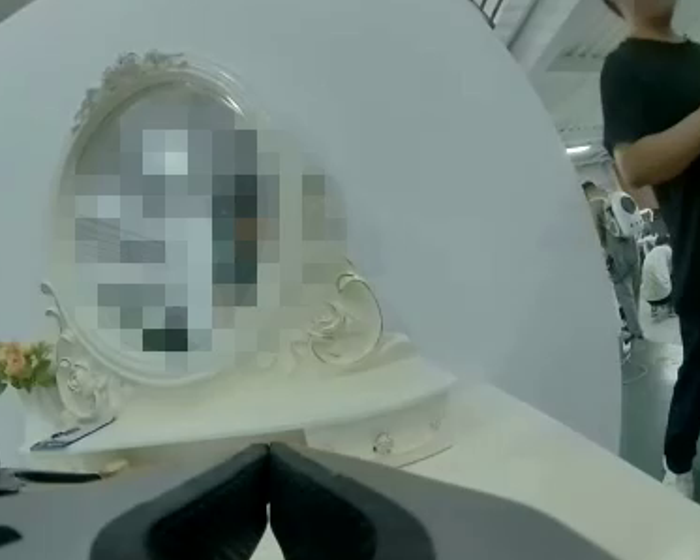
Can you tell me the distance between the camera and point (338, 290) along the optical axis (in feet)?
1.386

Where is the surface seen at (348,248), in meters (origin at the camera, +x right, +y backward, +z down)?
(-0.002, -0.444, -0.048)

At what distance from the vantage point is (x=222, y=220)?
446mm

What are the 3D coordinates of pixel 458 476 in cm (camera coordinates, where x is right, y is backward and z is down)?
(12.1, -25.4, 19.3)

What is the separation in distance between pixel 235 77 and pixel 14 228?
622 mm

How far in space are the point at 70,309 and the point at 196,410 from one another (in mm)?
339

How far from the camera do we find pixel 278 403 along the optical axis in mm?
352

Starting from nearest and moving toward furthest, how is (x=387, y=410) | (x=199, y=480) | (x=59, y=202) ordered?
(x=199, y=480), (x=387, y=410), (x=59, y=202)

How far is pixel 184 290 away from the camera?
0.430m

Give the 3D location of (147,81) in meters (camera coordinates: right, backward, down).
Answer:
(-0.390, -0.434, -0.437)

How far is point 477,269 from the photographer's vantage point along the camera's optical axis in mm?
468

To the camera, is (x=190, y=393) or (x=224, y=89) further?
(x=224, y=89)

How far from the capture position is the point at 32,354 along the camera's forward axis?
326 millimetres

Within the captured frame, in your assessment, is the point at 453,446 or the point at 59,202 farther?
the point at 59,202

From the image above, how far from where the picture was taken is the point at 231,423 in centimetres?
30.1

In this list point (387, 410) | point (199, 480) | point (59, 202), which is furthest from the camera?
point (59, 202)

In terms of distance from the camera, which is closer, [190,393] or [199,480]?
[199,480]

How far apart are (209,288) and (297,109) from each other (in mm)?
348

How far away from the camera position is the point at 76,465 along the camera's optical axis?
0.829ft

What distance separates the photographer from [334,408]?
0.301m

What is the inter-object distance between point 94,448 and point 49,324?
312 millimetres

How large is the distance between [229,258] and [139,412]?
12.98 inches

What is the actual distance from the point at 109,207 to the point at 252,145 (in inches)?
12.52
